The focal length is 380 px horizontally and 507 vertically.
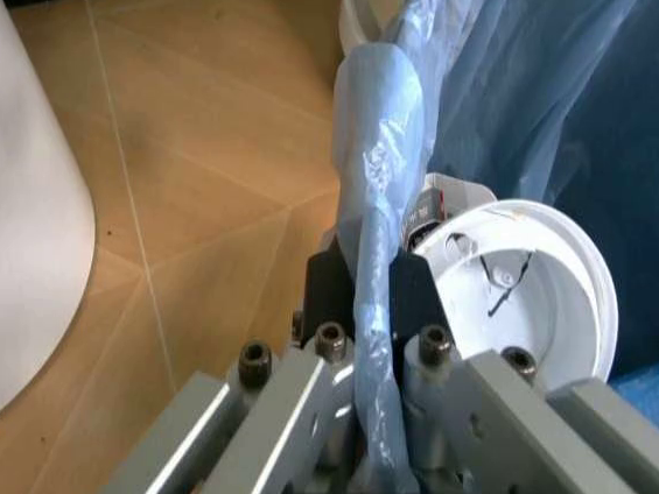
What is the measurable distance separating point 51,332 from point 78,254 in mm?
70

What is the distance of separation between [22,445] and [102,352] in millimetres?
100

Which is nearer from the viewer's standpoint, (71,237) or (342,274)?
(342,274)

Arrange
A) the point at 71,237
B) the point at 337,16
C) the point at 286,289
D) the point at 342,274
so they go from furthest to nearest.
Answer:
the point at 337,16 → the point at 286,289 → the point at 71,237 → the point at 342,274

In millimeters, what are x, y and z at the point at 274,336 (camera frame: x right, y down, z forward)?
(-72, 87, 496)

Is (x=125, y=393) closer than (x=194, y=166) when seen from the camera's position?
Yes

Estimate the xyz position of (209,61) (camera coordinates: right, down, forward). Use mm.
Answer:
(-207, -241, 650)

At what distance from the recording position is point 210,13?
0.695 meters

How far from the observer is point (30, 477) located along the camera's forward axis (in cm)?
40.1

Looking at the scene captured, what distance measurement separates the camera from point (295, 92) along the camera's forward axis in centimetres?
65.5

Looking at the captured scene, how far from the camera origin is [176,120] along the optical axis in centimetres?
59.4

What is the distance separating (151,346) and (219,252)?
12.5 centimetres

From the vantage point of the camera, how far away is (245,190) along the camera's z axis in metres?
0.568

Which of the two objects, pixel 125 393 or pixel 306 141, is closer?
pixel 125 393

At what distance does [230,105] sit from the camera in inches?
24.47

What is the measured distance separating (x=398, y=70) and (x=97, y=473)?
18.10 inches

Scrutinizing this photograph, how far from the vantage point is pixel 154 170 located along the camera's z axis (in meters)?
0.555

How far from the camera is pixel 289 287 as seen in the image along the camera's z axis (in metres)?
0.525

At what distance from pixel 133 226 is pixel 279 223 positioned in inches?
7.85

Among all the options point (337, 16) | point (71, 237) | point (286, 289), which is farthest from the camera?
point (337, 16)

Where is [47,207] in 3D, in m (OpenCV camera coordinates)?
(-0.281, -0.029, 0.374)

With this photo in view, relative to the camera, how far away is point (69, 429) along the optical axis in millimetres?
422

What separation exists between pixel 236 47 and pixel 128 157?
24.3cm
